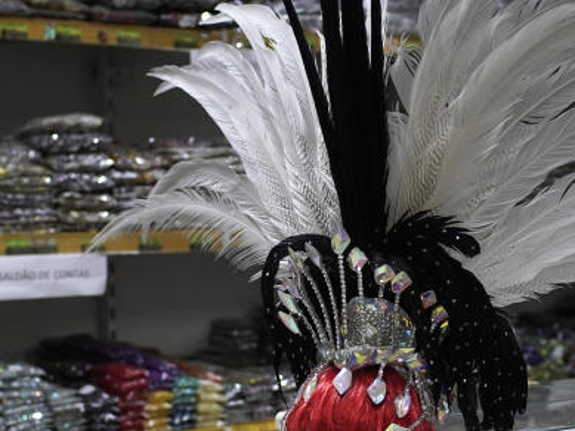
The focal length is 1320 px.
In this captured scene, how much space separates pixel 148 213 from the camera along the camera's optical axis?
272cm

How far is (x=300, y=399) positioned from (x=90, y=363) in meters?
1.96

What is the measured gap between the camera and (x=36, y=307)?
15.0 feet

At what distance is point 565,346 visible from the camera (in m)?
5.13

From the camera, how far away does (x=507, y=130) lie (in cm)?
241

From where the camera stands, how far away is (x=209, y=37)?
167 inches

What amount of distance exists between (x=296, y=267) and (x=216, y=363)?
7.38 feet

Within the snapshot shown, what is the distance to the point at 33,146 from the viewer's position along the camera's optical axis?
4110mm

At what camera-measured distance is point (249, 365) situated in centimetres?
455

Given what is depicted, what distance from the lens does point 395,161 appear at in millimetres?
2384

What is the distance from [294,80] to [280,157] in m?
0.15

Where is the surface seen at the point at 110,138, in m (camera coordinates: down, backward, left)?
(-0.24, -4.17, 0.55)

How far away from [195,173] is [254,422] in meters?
1.75

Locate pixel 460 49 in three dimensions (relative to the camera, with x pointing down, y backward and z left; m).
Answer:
(-0.29, -2.36, -0.31)

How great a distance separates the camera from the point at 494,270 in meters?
2.45

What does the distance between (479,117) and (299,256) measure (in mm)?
406

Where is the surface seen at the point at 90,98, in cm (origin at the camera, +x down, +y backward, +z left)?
(-41, -470, 68)

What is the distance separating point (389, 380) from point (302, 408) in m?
0.17
